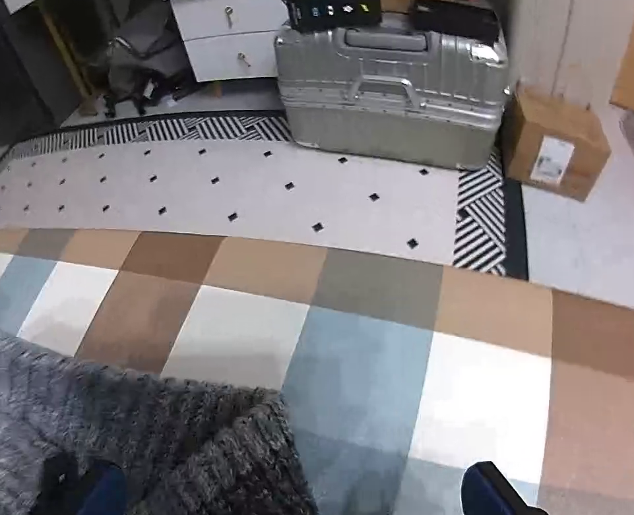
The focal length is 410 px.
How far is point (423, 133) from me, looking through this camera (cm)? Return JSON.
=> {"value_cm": 77.2}
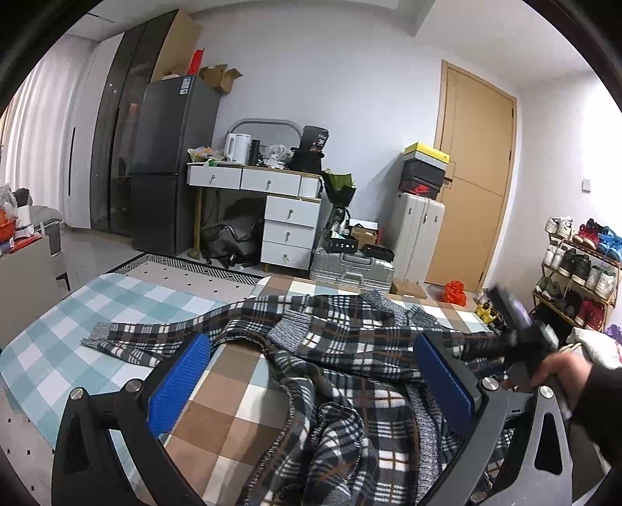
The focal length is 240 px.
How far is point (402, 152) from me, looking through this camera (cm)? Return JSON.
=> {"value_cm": 161.4}
